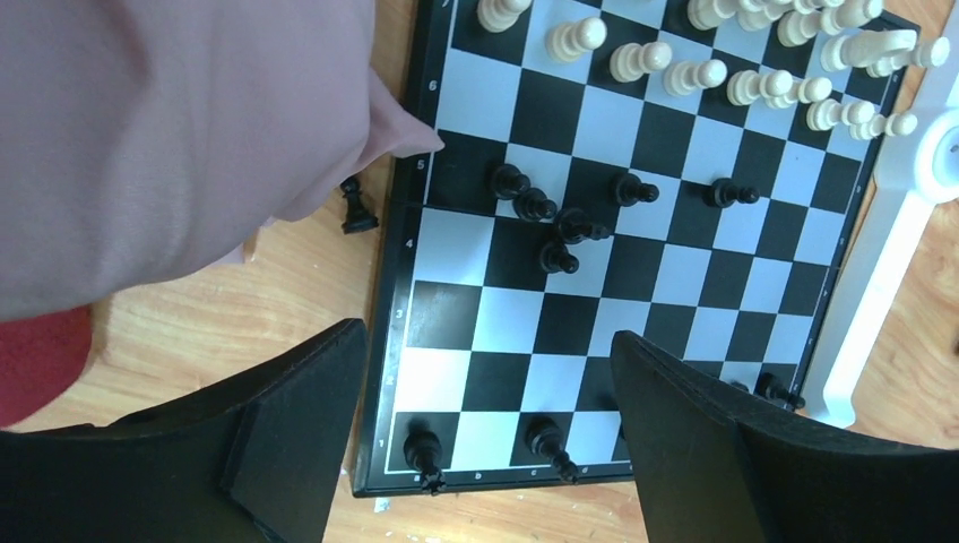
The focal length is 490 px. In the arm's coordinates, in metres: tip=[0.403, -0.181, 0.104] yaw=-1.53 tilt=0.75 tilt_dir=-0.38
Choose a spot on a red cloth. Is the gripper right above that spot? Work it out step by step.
Red cloth: pixel (44, 342)
Going straight down, the gripper lands at: (429, 286)
Gap right in the image ≈ -0.137 m
Gap up in the image ≈ -0.009 m
Image right, in the arm's axes = (cos(yaw), sin(yaw)) = (cos(-1.53), sin(-1.53)) = (0.041, -0.999)
Image up, in the arm's axes = (-sin(yaw), cos(yaw)) = (0.999, 0.041)
Move = gap right × image right + gap up × image up = -0.137 × (0.041, -0.999) + (-0.009) × (0.999, 0.041) = (-0.015, 0.136) m
Target = tip + move = (0.403, -0.181) + (-0.015, 0.136) = (0.388, -0.045) m
Length of the move = √((-0.015)² + 0.136²) = 0.137 m
Lined up (within 0.02 m)? 0.137 ≥ 0.02, so no
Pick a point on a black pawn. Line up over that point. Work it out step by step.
Black pawn: pixel (421, 447)
Going straight down, the gripper lands at: (429, 286)
Gap right in the image ≈ -0.006 m
Gap up in the image ≈ -0.076 m
Image right, in the arm's axes = (cos(yaw), sin(yaw)) = (cos(-1.53), sin(-1.53)) = (0.041, -0.999)
Image up, in the arm's axes = (-sin(yaw), cos(yaw)) = (0.999, 0.041)
Move = gap right × image right + gap up × image up = -0.006 × (0.041, -0.999) + (-0.076) × (0.999, 0.041) = (-0.076, 0.003) m
Target = tip + move = (0.403, -0.181) + (-0.076, 0.003) = (0.327, -0.178) m
Length of the move = √((-0.076)² + 0.003²) = 0.076 m
Lined up before moving (within 0.02 m)? 0.076 ≥ 0.02, so no
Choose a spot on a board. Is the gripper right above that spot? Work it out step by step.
Board: pixel (707, 277)
Going straight down, the gripper lands at: (429, 286)
Gap right in the image ≈ 0.154 m
Gap up in the image ≈ -0.003 m
Image right, in the arm's axes = (cos(yaw), sin(yaw)) = (cos(-1.53), sin(-1.53)) = (0.041, -0.999)
Image up, in the arm's axes = (-sin(yaw), cos(yaw)) = (0.999, 0.041)
Move = gap right × image right + gap up × image up = 0.154 × (0.041, -0.999) + (-0.003) × (0.999, 0.041) = (0.003, -0.154) m
Target = tip + move = (0.403, -0.181) + (0.003, -0.154) = (0.406, -0.335) m
Length of the move = √(0.003² + (-0.154)²) = 0.154 m
Lined up (within 0.02 m)? 0.154 ≥ 0.02, so no
